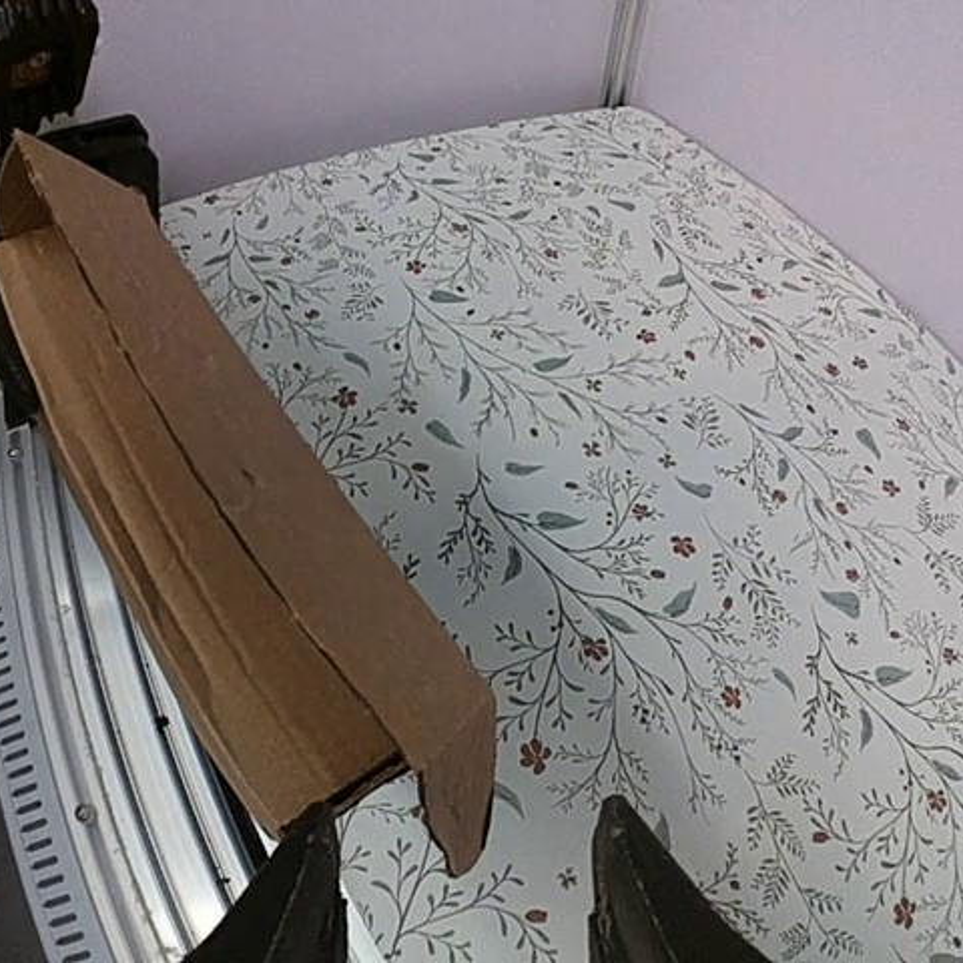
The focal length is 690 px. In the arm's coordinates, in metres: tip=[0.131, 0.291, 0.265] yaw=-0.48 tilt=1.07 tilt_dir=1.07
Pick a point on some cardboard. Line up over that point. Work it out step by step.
Cardboard: pixel (317, 677)
Spot straight below the gripper: (446, 889)
Offset right in the image ~ -0.027 m
Offset up in the image ~ 0.032 m
Image right, in the arm's axes = (cos(yaw), sin(yaw)) = (cos(-0.48), sin(-0.48)) = (0.887, -0.462)
Image up, in the arm's axes = (-sin(yaw), cos(yaw)) = (0.462, 0.887)
Move = offset right * image right + offset up * image up = -0.027 * (0.887, -0.462) + 0.032 * (0.462, 0.887) = (-0.009, 0.041) m
Goal = tip + move = (0.131, 0.291) + (-0.009, 0.041) = (0.122, 0.332) m
Distance to move = sqrt((-0.009)**2 + 0.041**2) = 0.042 m
Lined up to begin with (within 0.02 m)? 0.042 >= 0.02, so no
